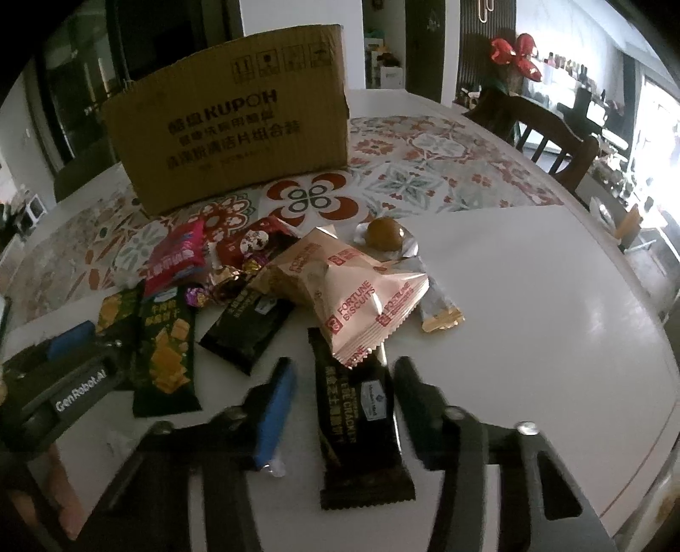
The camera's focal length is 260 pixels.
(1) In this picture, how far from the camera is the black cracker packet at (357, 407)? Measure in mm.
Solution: ~107 millimetres
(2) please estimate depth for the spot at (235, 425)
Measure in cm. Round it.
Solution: ~7 centimetres
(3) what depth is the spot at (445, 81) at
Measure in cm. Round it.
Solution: ~182 centimetres
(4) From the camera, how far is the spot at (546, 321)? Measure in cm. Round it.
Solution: ~14 centimetres
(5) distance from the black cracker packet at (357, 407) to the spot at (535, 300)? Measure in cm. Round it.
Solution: ~14 centimetres
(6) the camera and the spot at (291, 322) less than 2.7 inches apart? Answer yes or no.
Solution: No
